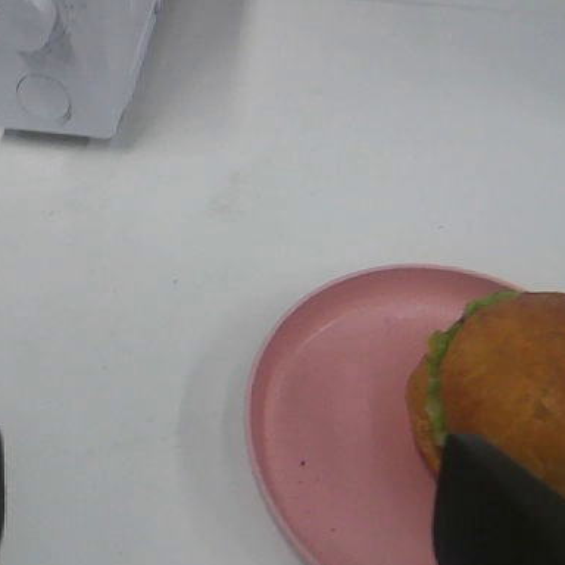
Q1. Along the tool's pointing axis, how far past the tip is the round pink plate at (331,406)?
A1. 9 in.

Q2. How much farther forward along the gripper's pointing direction is the burger than the fingertips?
A2. 6 in.

Q3. Compared with the jaws, is the burger on the left or the right?
A3. Right.

